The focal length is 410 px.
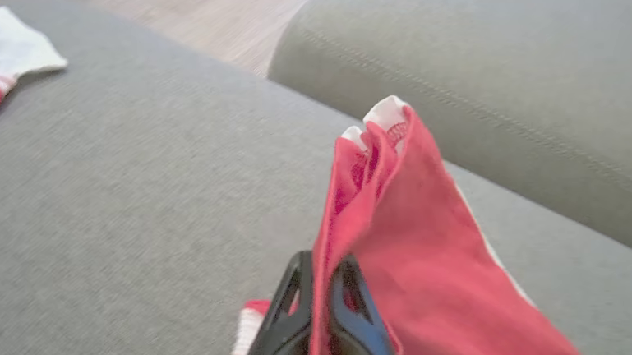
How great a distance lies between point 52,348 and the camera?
17.6 centimetres

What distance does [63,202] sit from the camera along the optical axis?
23.1 cm

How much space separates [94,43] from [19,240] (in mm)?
201

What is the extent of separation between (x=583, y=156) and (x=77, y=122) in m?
0.398

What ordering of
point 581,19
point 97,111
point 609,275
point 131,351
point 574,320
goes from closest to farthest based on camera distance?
point 131,351, point 574,320, point 609,275, point 97,111, point 581,19

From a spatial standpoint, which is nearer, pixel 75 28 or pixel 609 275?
pixel 609 275

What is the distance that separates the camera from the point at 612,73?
418 millimetres

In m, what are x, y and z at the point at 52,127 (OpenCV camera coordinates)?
(-0.175, -0.033, 0.272)

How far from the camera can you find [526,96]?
0.382 m

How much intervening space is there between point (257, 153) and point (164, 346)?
0.444 feet

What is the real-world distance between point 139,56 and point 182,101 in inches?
2.91

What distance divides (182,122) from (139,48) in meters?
0.110

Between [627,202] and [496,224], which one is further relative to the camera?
[627,202]

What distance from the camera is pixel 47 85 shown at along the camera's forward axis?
0.995ft

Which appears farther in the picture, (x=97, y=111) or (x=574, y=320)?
(x=97, y=111)

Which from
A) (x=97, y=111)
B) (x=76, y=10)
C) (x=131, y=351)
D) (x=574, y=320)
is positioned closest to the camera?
(x=131, y=351)

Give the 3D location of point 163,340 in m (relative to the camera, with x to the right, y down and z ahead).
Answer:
(-0.071, 0.076, 0.181)

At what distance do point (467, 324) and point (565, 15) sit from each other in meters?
0.471

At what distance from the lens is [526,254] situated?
9.26 inches

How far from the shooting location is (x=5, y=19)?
340mm

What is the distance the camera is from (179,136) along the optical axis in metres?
0.275

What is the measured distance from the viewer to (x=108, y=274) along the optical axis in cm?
20.2

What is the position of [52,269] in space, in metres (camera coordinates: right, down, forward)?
(-0.135, 0.047, 0.202)
